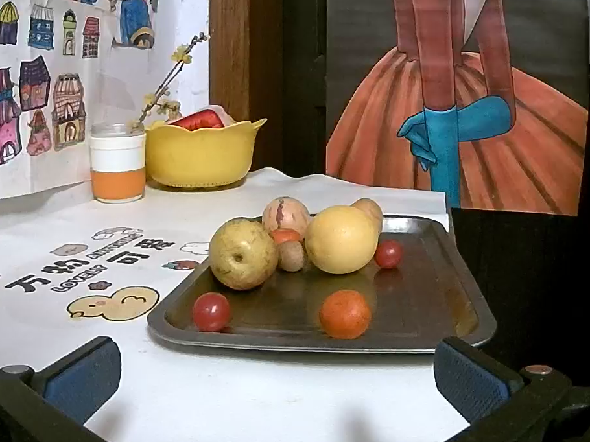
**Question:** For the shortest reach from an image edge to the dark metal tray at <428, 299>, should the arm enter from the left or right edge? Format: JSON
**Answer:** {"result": "right"}

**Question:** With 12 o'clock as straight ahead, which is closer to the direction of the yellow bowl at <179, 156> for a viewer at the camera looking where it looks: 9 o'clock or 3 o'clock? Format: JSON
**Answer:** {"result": "9 o'clock"}

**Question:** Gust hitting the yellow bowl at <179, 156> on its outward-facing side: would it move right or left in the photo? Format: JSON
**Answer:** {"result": "right"}

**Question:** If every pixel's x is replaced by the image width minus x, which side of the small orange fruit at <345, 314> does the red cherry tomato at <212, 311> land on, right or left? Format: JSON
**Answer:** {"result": "right"}

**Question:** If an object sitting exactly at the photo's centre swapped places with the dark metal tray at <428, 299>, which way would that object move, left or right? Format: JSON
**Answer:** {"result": "right"}

